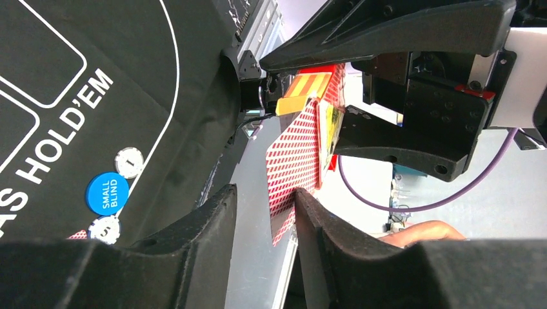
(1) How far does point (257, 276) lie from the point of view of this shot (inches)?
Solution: Close to 26.6 in.
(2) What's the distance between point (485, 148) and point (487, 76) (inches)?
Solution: They're about 115.1 in apart.
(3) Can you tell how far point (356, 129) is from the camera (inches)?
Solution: Roughly 8.5 in from the viewpoint.
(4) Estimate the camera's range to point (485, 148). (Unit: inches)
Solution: About 96.4 in.
